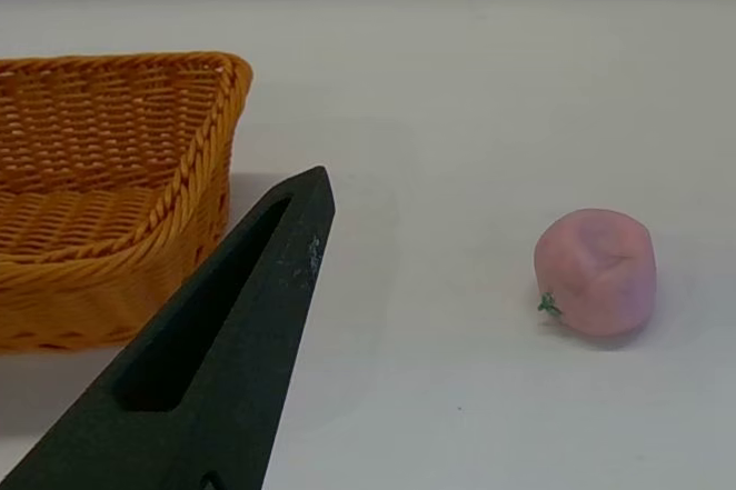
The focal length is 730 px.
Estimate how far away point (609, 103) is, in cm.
56.4
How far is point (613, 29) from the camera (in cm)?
65.9
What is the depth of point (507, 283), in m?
0.43
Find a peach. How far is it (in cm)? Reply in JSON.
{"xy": [594, 258], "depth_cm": 37.3}
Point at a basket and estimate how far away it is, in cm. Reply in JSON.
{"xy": [30, 171], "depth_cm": 49.8}
